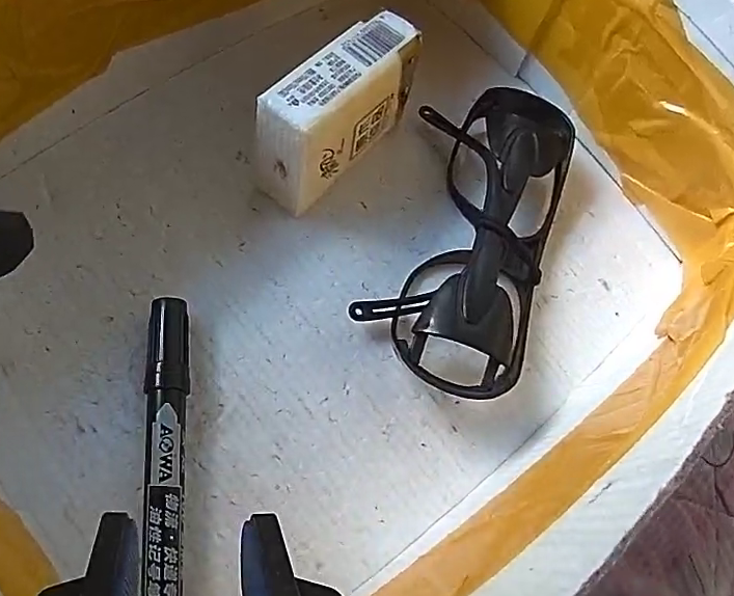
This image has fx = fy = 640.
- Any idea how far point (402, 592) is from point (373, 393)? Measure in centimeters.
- 7.7cm
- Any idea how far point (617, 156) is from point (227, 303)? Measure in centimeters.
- 19.5cm
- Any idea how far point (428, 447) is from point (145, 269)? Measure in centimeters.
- 12.4cm
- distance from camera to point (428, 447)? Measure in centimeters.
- 22.8cm
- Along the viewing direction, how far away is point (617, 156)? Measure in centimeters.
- 28.5cm
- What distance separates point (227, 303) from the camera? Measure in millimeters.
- 232mm
